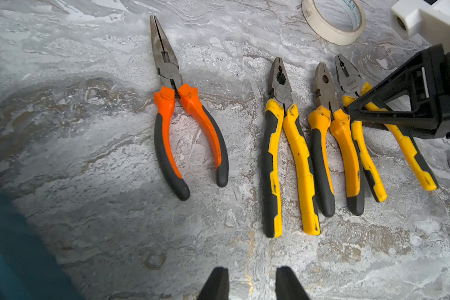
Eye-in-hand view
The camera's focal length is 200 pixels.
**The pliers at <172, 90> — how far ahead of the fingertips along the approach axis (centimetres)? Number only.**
11.9

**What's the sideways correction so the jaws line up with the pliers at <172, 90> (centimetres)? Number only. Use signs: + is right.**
-6.8

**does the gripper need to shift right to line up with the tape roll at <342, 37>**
yes

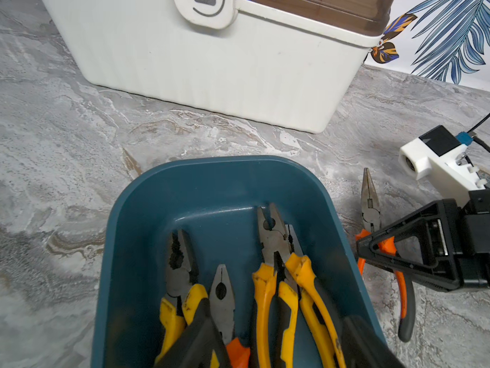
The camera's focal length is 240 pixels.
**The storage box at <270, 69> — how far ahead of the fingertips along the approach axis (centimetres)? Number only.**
21.6

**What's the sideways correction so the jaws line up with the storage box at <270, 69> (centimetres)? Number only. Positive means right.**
-0.8

